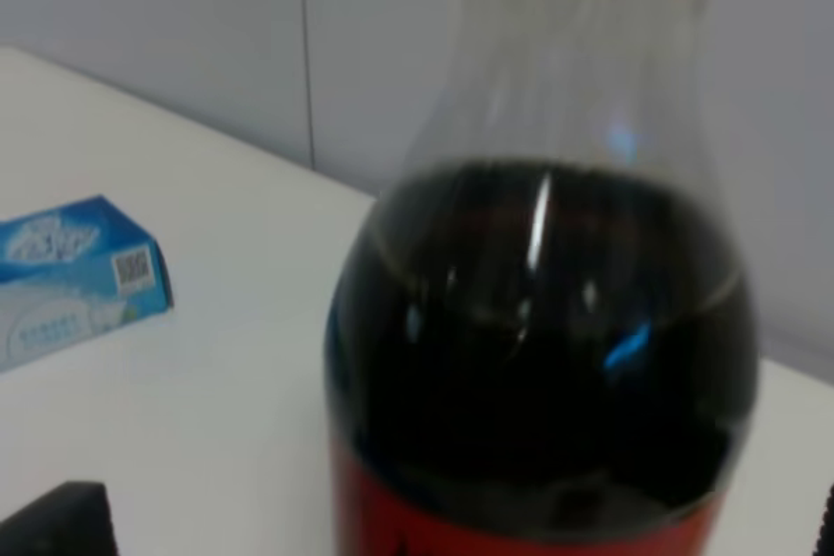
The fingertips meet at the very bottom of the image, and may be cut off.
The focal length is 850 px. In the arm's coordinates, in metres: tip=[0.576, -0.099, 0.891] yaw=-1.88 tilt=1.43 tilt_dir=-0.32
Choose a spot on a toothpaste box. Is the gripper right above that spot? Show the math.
Toothpaste box: pixel (81, 271)
Where the gripper would land: below the image
Error right in the image ≈ -0.151 m
Error up in the image ≈ 0.262 m
Image right, in the arm's axes = (cos(yaw), sin(yaw)) = (cos(-1.88), sin(-1.88)) = (-0.304, -0.953)
Image up, in the arm's axes = (-sin(yaw), cos(yaw)) = (0.953, -0.304)
Move = error right × image right + error up × image up = -0.151 × (-0.304, -0.953) + 0.262 × (0.953, -0.304) = (0.296, 0.064) m
Goal = tip + move = (0.576, -0.099) + (0.296, 0.064) = (0.872, -0.035) m
Length of the move = √(0.296² + 0.064²) = 0.303 m
Lined up (within 0.02 m)? 0.303 ≥ 0.02, so no
